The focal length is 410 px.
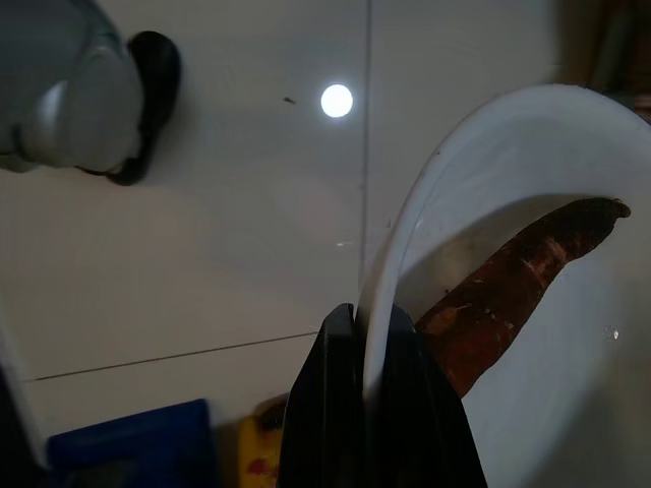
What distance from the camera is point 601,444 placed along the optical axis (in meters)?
0.151

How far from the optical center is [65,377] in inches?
25.28

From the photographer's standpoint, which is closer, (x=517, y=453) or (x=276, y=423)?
(x=517, y=453)

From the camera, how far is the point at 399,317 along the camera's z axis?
8.4cm

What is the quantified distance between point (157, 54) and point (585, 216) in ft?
1.803

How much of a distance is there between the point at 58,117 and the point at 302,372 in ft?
0.743

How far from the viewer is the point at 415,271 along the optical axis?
12.3 cm

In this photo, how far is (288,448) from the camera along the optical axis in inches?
2.62

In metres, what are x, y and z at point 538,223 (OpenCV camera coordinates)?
(0.072, -0.005, 0.139)

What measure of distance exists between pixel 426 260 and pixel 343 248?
58.3 centimetres

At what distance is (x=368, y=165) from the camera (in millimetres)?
670

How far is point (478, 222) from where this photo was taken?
0.446 ft

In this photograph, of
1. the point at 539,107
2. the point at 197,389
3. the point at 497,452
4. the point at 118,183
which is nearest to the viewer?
the point at 539,107

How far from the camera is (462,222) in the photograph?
0.434ft

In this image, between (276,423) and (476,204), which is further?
(276,423)

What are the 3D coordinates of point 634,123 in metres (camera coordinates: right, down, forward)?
(0.098, -0.036, 0.130)

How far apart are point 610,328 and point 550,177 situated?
0.070 metres

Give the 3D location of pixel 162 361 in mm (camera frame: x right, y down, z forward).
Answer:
(-269, 204, 676)

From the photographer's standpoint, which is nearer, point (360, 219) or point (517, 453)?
point (517, 453)

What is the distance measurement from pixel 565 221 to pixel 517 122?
44 millimetres

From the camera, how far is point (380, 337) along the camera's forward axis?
0.077 metres

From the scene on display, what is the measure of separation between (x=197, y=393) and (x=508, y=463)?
2.182ft

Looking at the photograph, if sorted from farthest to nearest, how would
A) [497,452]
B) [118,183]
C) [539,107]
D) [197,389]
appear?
[197,389], [118,183], [497,452], [539,107]
